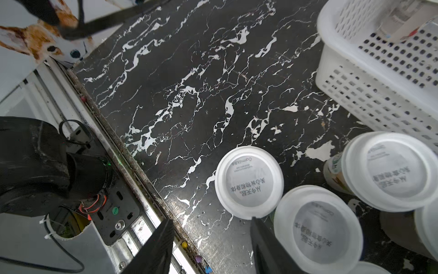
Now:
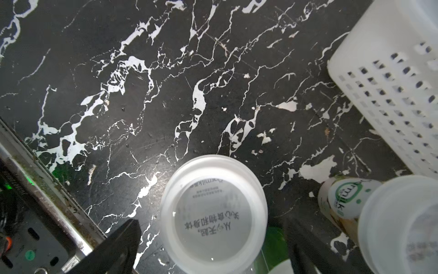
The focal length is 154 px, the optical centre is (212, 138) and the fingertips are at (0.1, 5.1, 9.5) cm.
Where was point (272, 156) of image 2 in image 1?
[283, 142]
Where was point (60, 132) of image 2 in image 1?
[141, 132]
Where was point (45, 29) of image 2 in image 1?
[140, 75]
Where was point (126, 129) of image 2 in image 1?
[182, 128]
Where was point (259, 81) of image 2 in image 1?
[269, 94]
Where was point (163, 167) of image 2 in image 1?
[206, 152]
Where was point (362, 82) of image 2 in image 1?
[335, 85]
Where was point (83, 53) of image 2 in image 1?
[159, 86]
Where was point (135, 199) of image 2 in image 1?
[186, 174]
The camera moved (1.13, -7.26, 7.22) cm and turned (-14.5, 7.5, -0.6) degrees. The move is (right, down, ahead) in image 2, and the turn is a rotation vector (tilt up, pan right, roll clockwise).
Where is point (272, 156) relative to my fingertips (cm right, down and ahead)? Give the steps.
In image 1: (283, 142)
Lens distortion: small
With the camera's turn undone = (283, 142) rotated by (14.5, -7.5, 0.6) degrees = (261, 104)
Disparity in y = 104 - 156 = -52 px
Pixels from centre = 104 - 138 = -34 px
Depth = (focal length · move down - pixels from centre · move ahead) / disparity = (154 · (-7.26) - (-34) · 7.22) / (-52) = (-1118.04 - (-245.48)) / (-52) = -872.56 / (-52) = 16.8 cm
Right of the camera ≈ 6.6 cm
Down from the camera ≈ 1.8 cm
Offset = (right, down, depth) - fingertips = (6.6, 1.8, 16.8) - (0.1, 5.1, 9.5) = (6.5, -3.3, 7.3) cm
Would closing now pinch that exact spot? no
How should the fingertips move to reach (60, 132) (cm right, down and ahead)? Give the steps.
In image 1: (141, 132)
Lens distortion: small
With the camera's turn undone = (141, 132) rotated by (14.5, -7.5, 0.6) degrees = (111, 89)
Disparity in x = 111 - 60 = 51 px
Pixels from centre = 111 - 212 = -101 px
Depth = (focal length · move right - pixels from centre · move ahead) / disparity = (154 · 1.13 - (-101) · 7.22) / 51 = (174.02 - (-729.22)) / 51 = 903.24 / 51 = 17.7 cm
Right of the camera = (x - centre x) · depth / focal length = (60 - 212) · 17.7 / 154 = -17.5 cm
Down from the camera = (y - centre y) · depth / focal length = (132 - 138) · 17.7 / 154 = -0.7 cm
Offset = (right, down, depth) - fingertips = (-17.5, -0.7, 17.7) - (0.1, 5.1, 9.5) = (-17.6, -5.8, 8.2) cm
Would closing now pinch that exact spot? no
